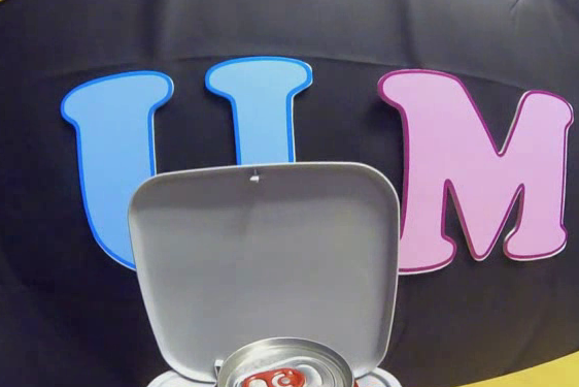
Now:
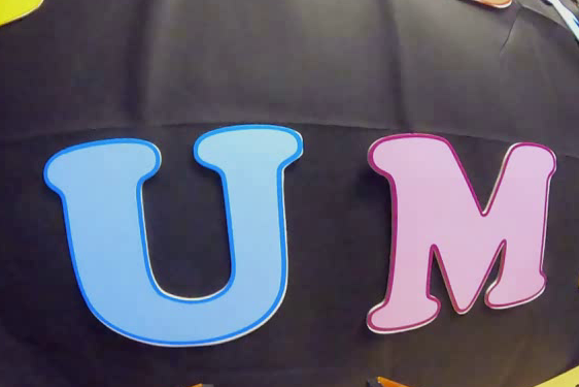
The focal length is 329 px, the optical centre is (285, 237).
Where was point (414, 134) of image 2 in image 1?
[425, 71]
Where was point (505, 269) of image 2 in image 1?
[524, 217]
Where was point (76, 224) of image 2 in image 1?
[88, 153]
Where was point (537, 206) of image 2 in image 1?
[555, 155]
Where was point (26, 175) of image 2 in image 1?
[43, 113]
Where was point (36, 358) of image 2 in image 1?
[42, 301]
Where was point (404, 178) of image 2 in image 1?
[415, 109]
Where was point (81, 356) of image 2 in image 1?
[86, 295]
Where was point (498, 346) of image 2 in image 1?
[517, 307]
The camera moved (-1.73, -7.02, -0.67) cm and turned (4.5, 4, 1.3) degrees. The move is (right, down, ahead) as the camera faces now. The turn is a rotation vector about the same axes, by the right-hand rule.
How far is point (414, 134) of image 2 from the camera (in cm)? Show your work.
Same point in image 1: (425, 71)
Lens distortion: too large to triangulate
Depth by eye: about 39.0 cm
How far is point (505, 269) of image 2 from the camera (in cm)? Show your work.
Same point in image 1: (524, 217)
Lens distortion: too large to triangulate
Depth by eye: about 45.6 cm
